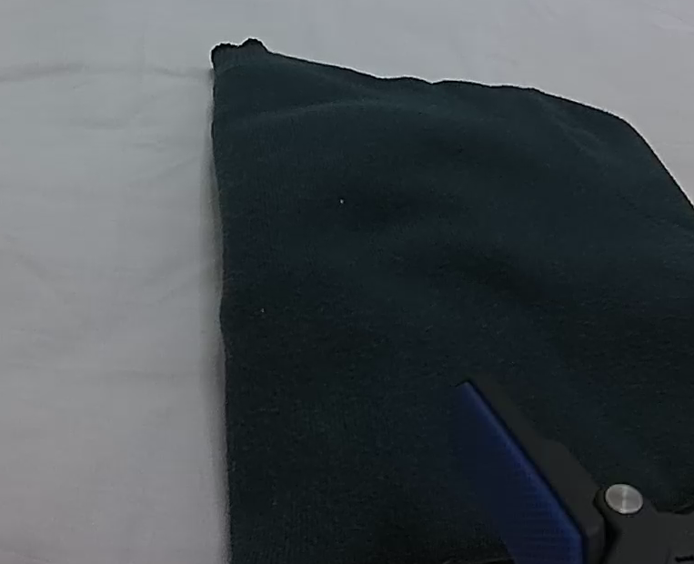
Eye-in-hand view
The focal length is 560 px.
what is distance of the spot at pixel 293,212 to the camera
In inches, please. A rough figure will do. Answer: 10 in
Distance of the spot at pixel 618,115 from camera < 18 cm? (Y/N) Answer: N
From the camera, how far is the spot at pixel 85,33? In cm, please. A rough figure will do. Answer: 35 cm
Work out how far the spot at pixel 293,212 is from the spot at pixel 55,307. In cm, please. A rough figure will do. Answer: 11 cm
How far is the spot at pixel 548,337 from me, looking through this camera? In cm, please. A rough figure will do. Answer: 22 cm
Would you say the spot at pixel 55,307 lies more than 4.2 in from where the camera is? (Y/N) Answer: Y
